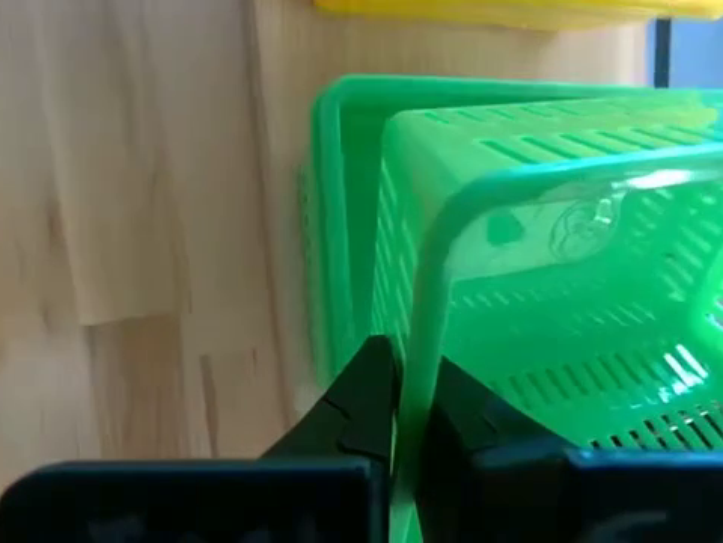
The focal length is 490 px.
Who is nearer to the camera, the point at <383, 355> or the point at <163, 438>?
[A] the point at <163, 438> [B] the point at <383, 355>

[B]

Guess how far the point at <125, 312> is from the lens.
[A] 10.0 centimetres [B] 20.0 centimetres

[B]

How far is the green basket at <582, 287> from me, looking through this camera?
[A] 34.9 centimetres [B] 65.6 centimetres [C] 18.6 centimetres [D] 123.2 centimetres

[C]

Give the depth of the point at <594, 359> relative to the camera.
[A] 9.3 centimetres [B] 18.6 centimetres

[B]

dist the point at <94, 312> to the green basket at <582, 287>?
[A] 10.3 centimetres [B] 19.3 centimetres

[B]

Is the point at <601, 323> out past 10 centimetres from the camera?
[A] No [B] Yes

[B]

